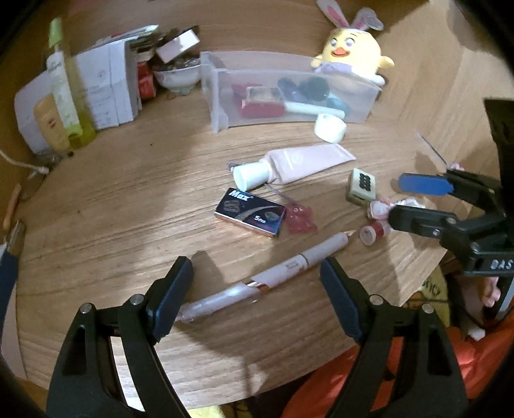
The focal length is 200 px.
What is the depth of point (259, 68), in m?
0.296
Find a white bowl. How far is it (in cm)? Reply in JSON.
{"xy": [175, 80], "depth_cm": 26.7}
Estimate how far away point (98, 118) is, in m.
0.205
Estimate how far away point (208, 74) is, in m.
0.192
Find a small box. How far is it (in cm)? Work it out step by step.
Location: (249, 211)
Edges: (220, 200), (281, 223)
Apparent size = sqrt((281 - 220)^2 + (223 - 200)^2) = 65 px
Physical size ≈ 4.8 cm
Distance = focal length * physical size / apparent size = 200 * 4.8 / 65 = 14.8 cm
